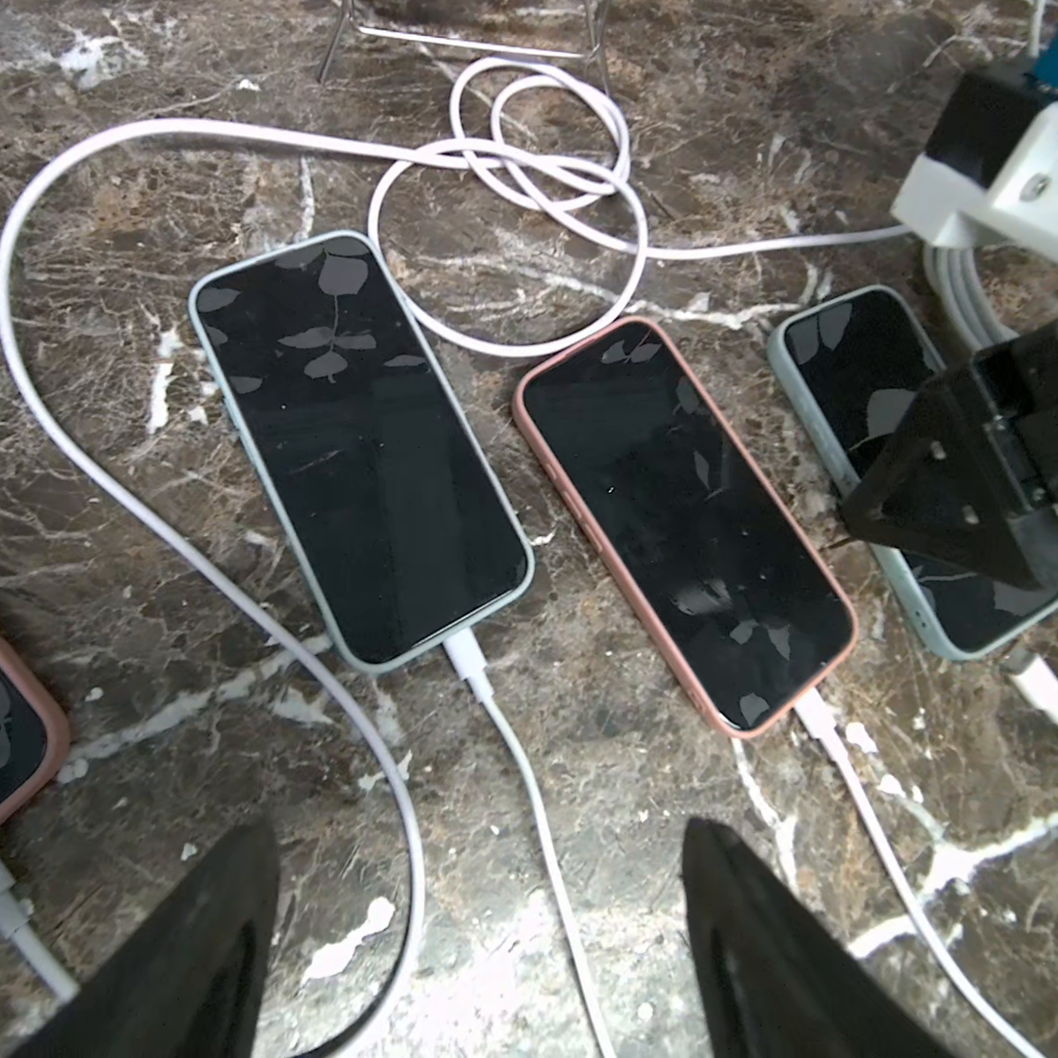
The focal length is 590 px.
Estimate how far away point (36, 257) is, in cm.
22.0
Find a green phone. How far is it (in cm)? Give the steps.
Location: (361, 439)
Edge pixels: (262, 255), (450, 631)
Size in pixels = sqrt((450 - 262)**2 + (631 - 255)**2) = 420 px
True size ~ 14.9 cm
Depth = focal length * true size / size in pixels = 590 * 14.9 / 420 = 20.9 cm
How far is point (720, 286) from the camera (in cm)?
27.4
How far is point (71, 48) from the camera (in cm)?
24.7
